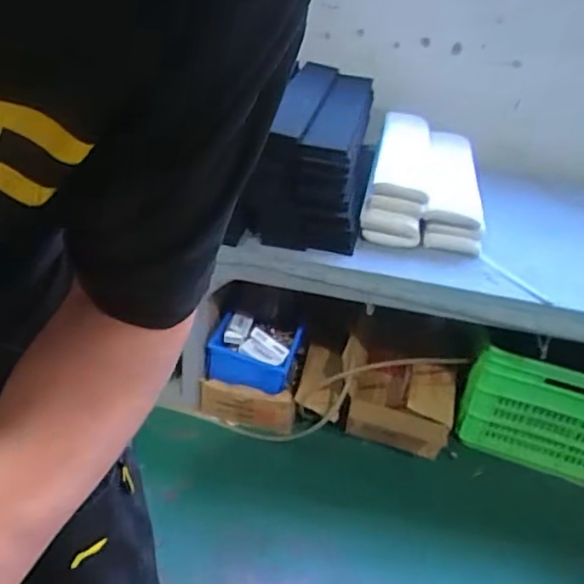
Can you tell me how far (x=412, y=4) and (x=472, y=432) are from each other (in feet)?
3.978

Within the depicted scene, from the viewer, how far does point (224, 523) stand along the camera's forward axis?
4.296 feet

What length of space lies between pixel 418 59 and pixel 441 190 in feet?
1.504

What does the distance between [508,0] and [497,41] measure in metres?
0.101

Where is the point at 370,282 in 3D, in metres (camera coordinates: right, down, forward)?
(0.169, -0.021, 1.263)

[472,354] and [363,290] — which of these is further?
[472,354]

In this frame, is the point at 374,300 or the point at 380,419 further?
the point at 380,419

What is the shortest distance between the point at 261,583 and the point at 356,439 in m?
0.521

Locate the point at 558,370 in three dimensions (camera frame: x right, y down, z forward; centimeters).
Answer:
(70.0, 20.6, 154.7)

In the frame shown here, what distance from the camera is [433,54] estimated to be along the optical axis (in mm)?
1643

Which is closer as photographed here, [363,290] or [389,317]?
[363,290]

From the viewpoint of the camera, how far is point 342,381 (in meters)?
1.520

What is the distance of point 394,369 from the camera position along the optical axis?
1.739 m

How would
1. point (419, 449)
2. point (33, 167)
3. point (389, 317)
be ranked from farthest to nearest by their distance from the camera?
point (389, 317) → point (419, 449) → point (33, 167)

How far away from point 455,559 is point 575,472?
1.278 feet

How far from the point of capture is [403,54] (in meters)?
1.673

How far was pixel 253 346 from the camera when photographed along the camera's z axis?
1.486 m

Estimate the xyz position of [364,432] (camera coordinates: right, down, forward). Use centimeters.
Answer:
(19.9, 38.5, 161.1)

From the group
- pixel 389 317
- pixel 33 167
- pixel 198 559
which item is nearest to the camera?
pixel 33 167

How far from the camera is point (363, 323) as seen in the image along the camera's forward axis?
5.033 feet

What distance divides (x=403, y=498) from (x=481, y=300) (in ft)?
2.126

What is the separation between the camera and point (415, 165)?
5.041ft

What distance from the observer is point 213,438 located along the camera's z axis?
1.481 m
